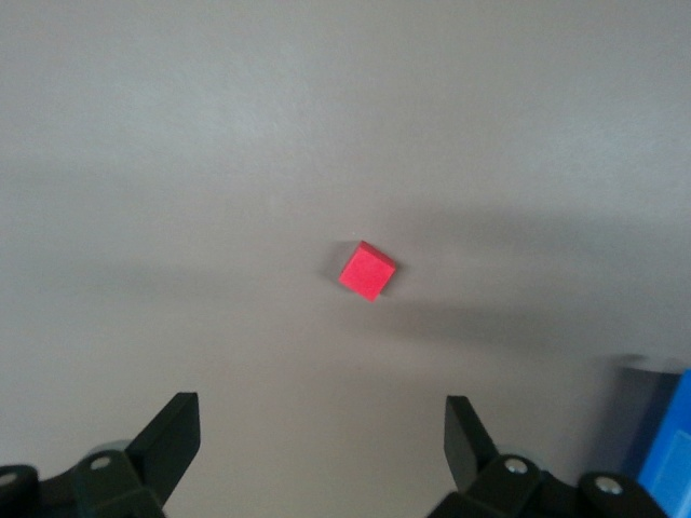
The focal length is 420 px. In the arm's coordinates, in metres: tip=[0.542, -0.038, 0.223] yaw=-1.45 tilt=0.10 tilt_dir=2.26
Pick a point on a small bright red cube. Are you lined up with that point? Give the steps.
Small bright red cube: at (368, 270)
Spot straight below the gripper: (359, 295)
Error right in the image ≈ 0.010 m
Error up in the image ≈ 0.027 m
Image right, in the arm's axes = (cos(yaw), sin(yaw)) = (cos(-1.45), sin(-1.45)) = (0.121, -0.993)
Image up, in the arm's axes = (-sin(yaw), cos(yaw)) = (0.993, 0.121)
Move = error right × image right + error up × image up = 0.010 × (0.121, -0.993) + 0.027 × (0.993, 0.121) = (0.028, -0.007) m
Target = tip + move = (0.542, -0.038) + (0.028, -0.007) = (0.570, -0.045) m
Length of the move = √(0.028² + (-0.007)²) = 0.029 m
Lined up (within 0.02 m)? 0.029 ≥ 0.02, so no
